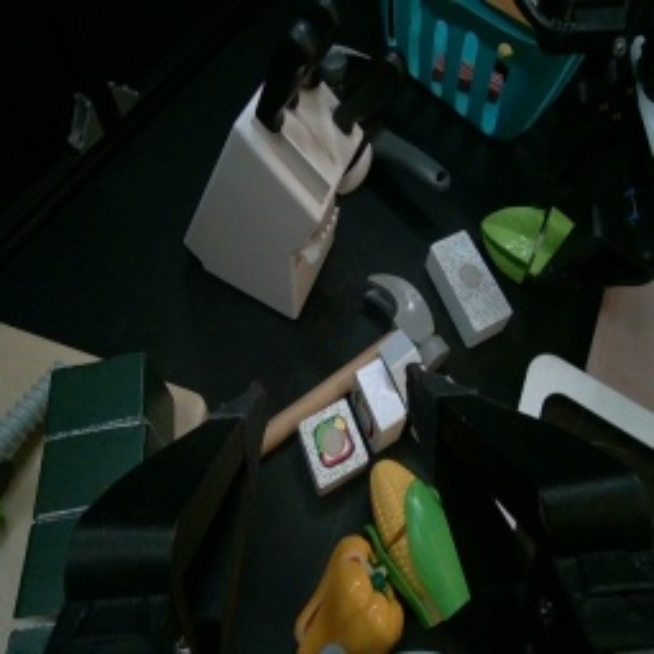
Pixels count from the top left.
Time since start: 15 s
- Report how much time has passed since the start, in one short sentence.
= 15 seconds have passed since the start.
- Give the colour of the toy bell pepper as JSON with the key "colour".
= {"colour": "orange-yellow"}
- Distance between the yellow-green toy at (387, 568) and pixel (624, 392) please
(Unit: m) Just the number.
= 0.216
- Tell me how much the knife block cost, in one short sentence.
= I can't tell what the knife block cost from a photo.
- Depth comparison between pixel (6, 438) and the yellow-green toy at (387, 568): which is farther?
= yellow-green toy at (387, 568)
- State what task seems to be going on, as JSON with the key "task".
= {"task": "a gripper reaching toward small objects on a cluttered dark surface, perhaps to pick one up"}
